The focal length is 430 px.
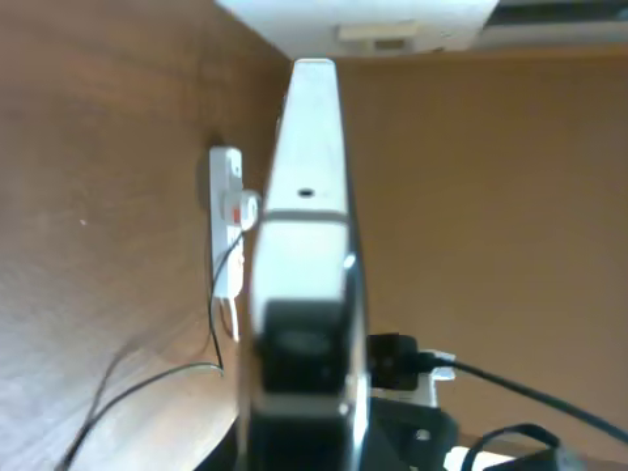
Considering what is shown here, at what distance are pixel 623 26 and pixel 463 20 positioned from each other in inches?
14.47

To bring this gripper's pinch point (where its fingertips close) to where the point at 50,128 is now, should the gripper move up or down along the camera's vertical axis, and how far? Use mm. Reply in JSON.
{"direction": "up", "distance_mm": 112}

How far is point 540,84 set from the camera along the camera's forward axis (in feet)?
2.68

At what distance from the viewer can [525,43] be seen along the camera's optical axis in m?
0.82

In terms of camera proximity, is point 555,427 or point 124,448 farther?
point 555,427

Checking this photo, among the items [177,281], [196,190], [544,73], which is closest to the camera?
[177,281]

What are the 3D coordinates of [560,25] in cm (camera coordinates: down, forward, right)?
(-40.0, 80.0, 47.0)

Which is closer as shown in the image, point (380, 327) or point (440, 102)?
point (440, 102)

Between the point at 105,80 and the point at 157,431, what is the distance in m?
0.36

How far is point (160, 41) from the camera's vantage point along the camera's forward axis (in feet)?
1.44

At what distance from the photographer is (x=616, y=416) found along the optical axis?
87.7 cm

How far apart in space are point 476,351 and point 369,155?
48.6 cm

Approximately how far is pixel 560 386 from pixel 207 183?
0.84 meters

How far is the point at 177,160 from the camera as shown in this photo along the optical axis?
48.4 centimetres

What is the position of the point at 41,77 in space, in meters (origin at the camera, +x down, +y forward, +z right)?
(-0.112, 0.299, -0.193)

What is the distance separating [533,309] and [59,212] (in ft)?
2.86

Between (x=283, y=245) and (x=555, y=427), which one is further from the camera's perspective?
(x=555, y=427)

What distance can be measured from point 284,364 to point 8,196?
0.30 m

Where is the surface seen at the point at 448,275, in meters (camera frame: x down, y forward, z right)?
(0.085, 0.906, 0.286)

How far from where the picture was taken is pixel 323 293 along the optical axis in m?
0.07

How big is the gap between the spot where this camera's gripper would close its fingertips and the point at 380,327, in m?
0.90

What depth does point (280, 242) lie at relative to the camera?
73 millimetres

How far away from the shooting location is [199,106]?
52.6cm

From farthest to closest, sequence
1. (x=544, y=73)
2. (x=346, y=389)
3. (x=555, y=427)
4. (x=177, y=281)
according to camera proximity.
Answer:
(x=555, y=427)
(x=544, y=73)
(x=177, y=281)
(x=346, y=389)

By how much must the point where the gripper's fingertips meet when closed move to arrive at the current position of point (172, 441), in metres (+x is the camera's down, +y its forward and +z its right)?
(-0.004, -0.034, -0.020)

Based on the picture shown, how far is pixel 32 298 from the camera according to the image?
0.30m

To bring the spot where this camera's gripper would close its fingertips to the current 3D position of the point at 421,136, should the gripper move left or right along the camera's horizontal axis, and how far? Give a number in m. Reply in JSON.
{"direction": "right", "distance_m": 0.224}
